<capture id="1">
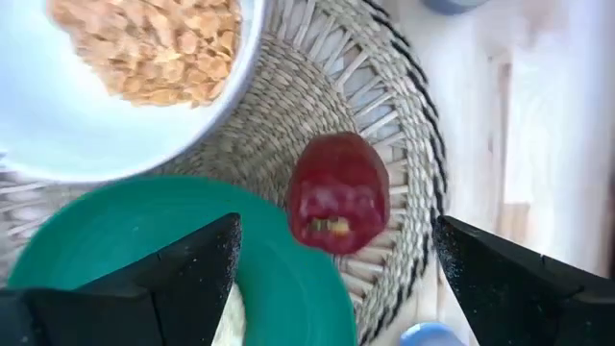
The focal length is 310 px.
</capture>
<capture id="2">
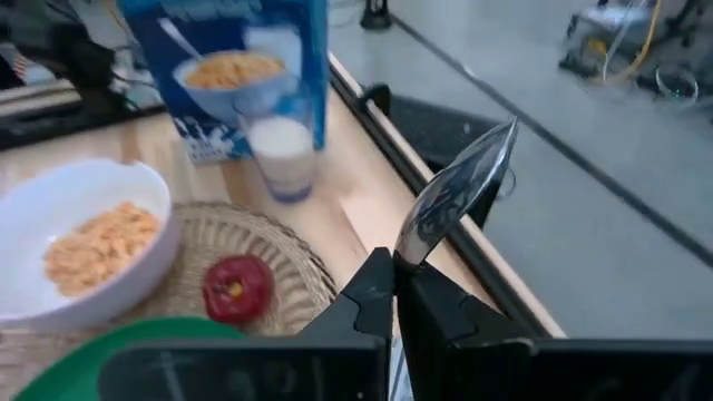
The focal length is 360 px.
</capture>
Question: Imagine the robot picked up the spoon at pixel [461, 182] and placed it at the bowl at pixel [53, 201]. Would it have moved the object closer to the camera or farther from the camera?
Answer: farther

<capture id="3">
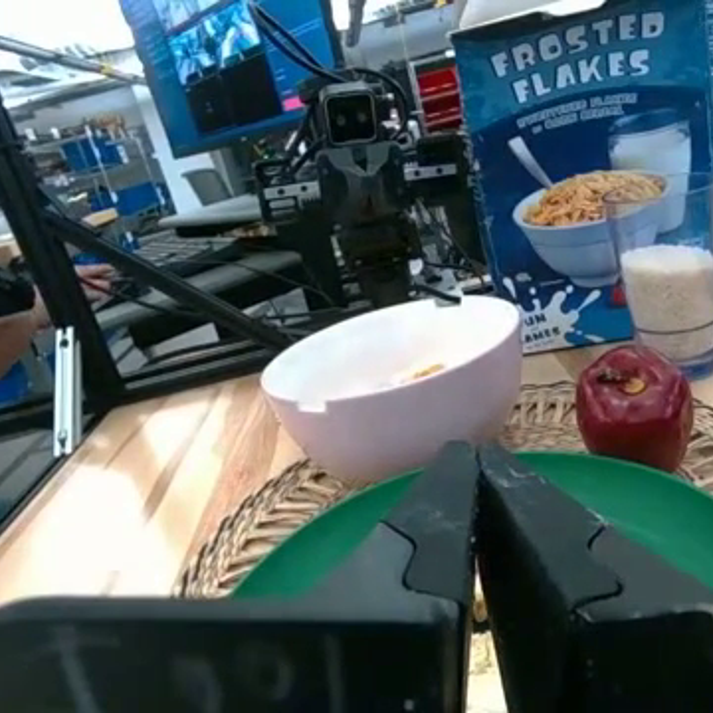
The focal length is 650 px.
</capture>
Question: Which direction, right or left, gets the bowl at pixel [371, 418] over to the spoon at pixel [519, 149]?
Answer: right

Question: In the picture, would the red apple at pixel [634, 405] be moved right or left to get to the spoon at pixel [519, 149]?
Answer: left

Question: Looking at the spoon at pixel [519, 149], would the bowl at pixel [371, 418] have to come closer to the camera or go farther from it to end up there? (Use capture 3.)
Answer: farther

